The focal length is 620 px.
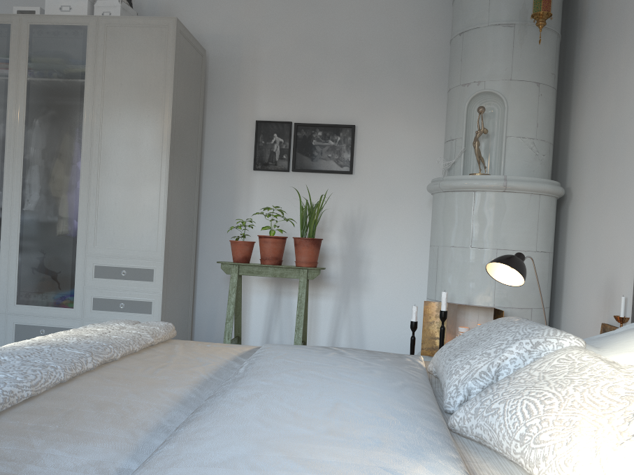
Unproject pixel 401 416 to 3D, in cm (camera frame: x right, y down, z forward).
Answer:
(16, 35, 120)

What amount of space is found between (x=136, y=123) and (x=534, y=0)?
2.28 metres

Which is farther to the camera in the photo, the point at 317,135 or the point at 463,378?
the point at 317,135

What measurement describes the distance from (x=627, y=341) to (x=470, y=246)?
5.93 feet

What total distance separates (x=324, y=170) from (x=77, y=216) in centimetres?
307

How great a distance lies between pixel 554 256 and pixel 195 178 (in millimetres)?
2349

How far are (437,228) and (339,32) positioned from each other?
1.58 m

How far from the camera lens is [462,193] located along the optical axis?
3.46 meters

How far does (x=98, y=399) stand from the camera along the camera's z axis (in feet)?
4.37

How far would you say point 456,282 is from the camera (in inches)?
136

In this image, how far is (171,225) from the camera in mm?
3701

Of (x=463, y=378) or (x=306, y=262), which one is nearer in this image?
(x=463, y=378)

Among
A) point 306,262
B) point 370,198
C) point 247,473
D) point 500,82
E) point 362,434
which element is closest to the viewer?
point 247,473

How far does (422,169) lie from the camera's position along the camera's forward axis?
13.7 ft

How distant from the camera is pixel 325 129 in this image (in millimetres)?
4234

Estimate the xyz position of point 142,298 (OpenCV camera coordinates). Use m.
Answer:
(-1.02, 0.36, 3.59)

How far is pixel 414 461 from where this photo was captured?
3.28 feet

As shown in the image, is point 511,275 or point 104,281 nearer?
point 511,275

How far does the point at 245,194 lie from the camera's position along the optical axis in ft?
14.1

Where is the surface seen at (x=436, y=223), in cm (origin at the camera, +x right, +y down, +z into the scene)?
(70, -8, 363)

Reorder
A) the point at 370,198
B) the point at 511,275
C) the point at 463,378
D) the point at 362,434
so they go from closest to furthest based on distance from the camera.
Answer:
the point at 362,434 → the point at 463,378 → the point at 511,275 → the point at 370,198

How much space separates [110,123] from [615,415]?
3254 millimetres

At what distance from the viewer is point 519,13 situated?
3429 mm
